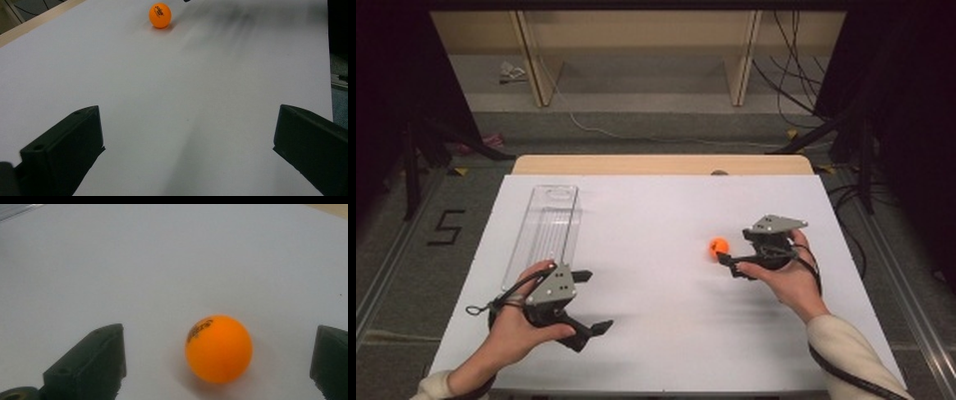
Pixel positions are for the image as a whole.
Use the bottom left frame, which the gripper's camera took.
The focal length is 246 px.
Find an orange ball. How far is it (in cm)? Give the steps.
Pixel: (219, 350)
Edge pixels: (194, 373), (243, 325)
Apparent size = sqrt((243 - 194)**2 + (373 - 325)**2) = 69 px
Actual size ~ 4.0 cm
Distance = focal length * actual size / apparent size = 246 * 4.0 / 69 = 14.3 cm
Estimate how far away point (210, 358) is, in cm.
13.6
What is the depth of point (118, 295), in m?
0.21
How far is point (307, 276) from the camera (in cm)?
21.7
